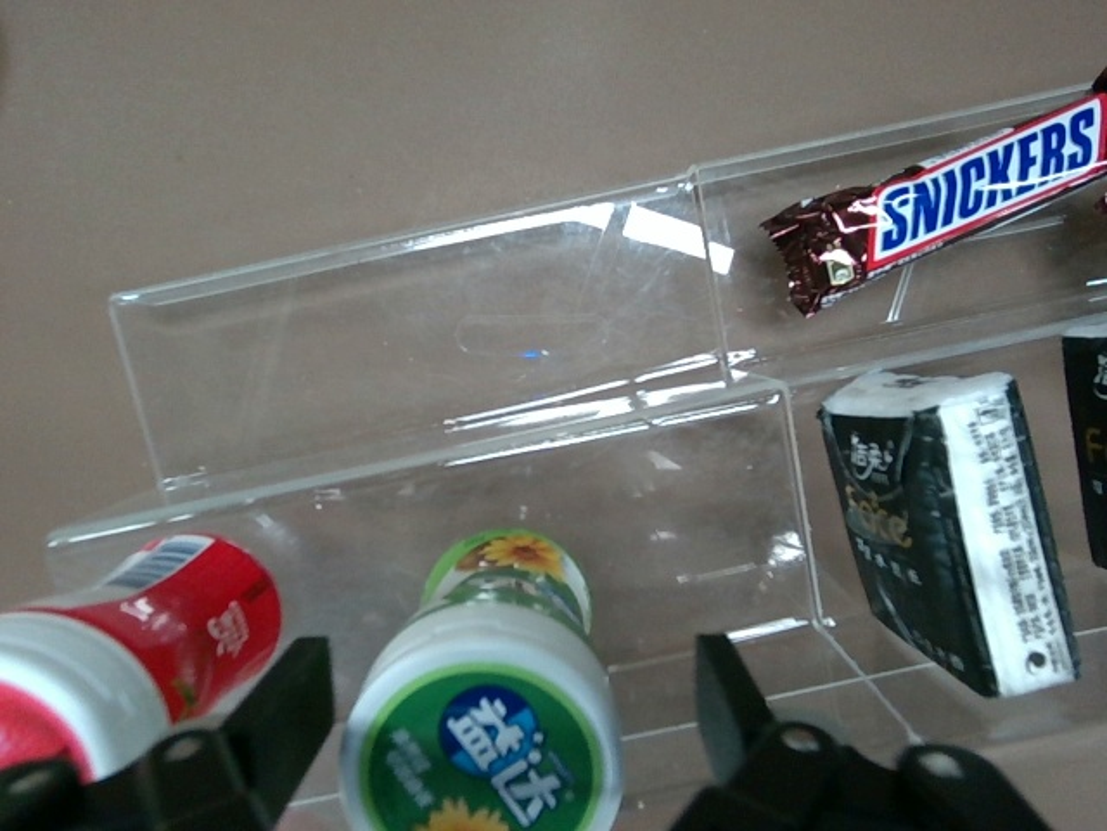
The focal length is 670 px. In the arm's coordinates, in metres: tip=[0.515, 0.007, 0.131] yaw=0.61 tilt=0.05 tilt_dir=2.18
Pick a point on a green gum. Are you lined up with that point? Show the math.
Green gum: at (483, 715)
Going straight down, the gripper lands at: (519, 645)
Gap right in the picture ≈ -0.004 m
Gap up in the picture ≈ 0.001 m
Picture right, in the arm's axes = (cos(yaw), sin(yaw)) = (cos(0.61), sin(0.61)) = (0.820, 0.573)
Picture up, in the arm's axes = (-sin(yaw), cos(yaw)) = (-0.573, 0.820)
Move = gap right × picture right + gap up × picture up = -0.004 × (0.820, 0.573) + 0.001 × (-0.573, 0.820) = (-0.004, -0.001) m
New position = tip + move = (0.515, 0.007) + (-0.004, -0.001) = (0.511, 0.006) m
Length of the move = √((-0.004)² + (-0.001)²) = 0.004 m
Lined up (within 0.02 m)? 0.004 < 0.02, so yes
